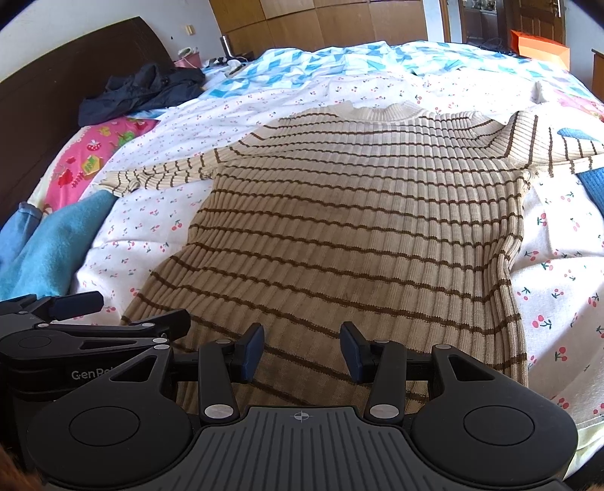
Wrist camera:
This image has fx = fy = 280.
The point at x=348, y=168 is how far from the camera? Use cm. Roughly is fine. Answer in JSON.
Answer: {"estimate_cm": 33}
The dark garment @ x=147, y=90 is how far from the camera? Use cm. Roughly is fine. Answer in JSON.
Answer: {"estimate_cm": 76}
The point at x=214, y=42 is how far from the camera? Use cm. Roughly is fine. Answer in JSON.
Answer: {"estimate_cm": 178}
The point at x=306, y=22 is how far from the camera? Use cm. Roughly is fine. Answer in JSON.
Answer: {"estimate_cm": 168}
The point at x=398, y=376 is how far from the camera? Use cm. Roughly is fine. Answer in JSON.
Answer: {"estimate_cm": 7}
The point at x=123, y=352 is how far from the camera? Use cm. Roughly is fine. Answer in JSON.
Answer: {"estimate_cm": 9}
